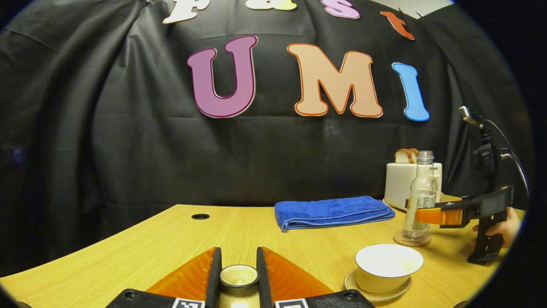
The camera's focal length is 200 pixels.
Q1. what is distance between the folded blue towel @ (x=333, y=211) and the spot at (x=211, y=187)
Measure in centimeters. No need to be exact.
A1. Around 41 centimeters.

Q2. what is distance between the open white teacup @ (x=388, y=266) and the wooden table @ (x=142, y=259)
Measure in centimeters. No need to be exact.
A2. Around 34 centimeters.

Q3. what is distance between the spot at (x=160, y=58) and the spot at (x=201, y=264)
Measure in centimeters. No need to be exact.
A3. Around 81 centimeters.

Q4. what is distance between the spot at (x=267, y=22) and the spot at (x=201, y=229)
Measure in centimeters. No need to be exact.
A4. Around 86 centimeters.

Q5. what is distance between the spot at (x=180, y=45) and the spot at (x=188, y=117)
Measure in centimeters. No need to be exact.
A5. Around 37 centimeters.

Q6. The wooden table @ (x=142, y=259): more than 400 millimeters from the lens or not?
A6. Nope.

